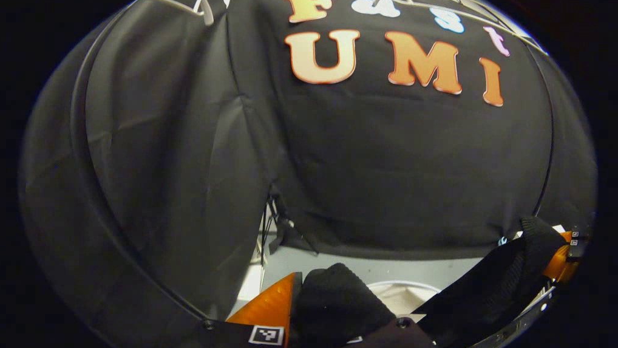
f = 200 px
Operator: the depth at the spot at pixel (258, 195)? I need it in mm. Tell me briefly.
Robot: Maybe 986 mm.
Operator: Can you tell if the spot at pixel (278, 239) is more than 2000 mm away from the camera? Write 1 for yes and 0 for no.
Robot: 0
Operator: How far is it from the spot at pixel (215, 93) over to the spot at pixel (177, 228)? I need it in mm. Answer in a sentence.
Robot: That's roughly 605 mm.
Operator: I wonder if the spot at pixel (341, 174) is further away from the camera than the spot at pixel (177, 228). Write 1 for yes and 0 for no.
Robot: 1
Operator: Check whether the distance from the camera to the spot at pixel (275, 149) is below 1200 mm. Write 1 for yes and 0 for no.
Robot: 1
